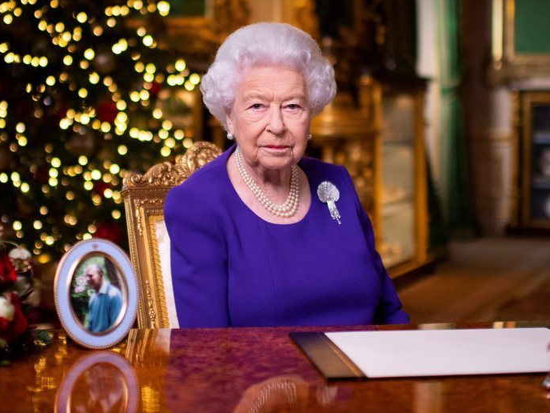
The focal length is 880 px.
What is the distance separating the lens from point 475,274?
704 cm

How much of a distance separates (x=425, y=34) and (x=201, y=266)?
7.31 m

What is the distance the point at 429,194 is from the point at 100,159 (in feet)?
12.5

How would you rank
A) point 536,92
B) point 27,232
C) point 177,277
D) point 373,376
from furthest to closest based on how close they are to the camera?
1. point 536,92
2. point 27,232
3. point 177,277
4. point 373,376

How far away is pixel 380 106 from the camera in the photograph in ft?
20.1

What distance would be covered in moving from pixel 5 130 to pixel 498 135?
21.6 ft

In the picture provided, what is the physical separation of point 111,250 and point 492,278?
570 centimetres

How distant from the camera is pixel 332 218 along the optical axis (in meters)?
2.23

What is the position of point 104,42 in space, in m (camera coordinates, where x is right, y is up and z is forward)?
(-0.80, 0.77, 4.10)

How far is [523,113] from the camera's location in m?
9.26

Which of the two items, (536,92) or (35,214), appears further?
(536,92)

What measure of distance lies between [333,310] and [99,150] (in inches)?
89.2

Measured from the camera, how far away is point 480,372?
1.37 metres

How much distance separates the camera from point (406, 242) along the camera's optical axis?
6672 mm

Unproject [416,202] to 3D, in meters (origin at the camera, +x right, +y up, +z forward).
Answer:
(1.10, 0.03, 6.88)

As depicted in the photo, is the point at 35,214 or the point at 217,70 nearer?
the point at 217,70

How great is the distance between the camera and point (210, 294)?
202 cm

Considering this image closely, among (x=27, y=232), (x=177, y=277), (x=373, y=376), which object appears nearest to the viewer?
(x=373, y=376)

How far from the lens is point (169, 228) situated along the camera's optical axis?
213 centimetres

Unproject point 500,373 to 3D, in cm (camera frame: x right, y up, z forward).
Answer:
(34, -25, 136)

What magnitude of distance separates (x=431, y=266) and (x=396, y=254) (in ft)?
2.19

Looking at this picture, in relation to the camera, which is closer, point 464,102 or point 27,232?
point 27,232

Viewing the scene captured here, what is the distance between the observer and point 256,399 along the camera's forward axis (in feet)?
4.06
